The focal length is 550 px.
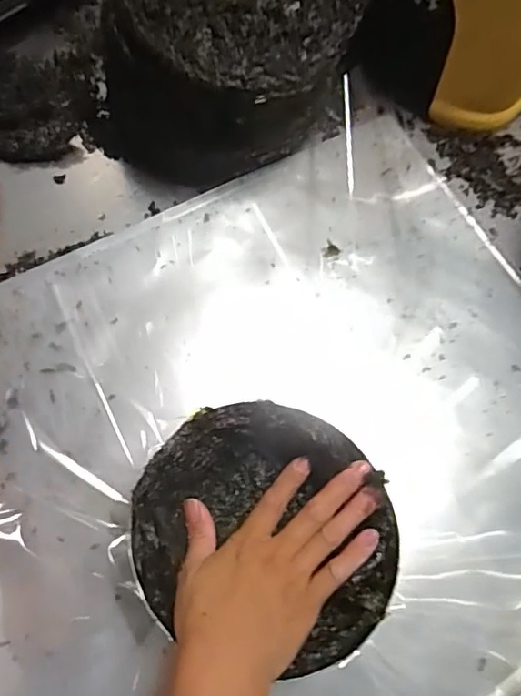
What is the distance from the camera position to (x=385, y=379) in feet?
1.64

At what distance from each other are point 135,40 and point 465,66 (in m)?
0.30

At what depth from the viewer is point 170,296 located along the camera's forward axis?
0.49m

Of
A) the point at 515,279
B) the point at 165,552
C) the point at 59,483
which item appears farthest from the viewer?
the point at 515,279

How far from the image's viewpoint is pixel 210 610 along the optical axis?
0.33 metres

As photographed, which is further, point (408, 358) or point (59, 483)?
point (408, 358)

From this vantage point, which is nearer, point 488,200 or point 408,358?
point 408,358

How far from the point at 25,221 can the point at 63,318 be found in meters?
0.11

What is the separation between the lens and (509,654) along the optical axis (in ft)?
1.42

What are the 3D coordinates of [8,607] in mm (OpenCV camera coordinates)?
(-191, 196, 373)

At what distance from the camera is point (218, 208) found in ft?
1.74

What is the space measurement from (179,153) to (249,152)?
0.06 metres

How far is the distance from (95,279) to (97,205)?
0.08m

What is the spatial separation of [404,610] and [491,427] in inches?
6.69

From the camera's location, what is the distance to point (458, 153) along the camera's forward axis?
601 mm

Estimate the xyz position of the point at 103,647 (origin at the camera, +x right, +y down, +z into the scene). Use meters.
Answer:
(-0.118, 0.223, 0.376)

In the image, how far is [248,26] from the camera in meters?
0.48

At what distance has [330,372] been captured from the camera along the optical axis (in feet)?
1.62

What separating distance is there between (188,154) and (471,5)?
0.26m

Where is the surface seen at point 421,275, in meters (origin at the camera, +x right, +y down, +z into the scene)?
(0.137, -0.061, 0.542)

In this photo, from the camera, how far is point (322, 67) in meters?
0.48

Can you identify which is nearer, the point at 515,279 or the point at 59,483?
the point at 59,483

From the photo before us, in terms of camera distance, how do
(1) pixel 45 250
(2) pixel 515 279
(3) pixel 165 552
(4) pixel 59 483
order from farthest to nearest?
1. (2) pixel 515 279
2. (1) pixel 45 250
3. (4) pixel 59 483
4. (3) pixel 165 552
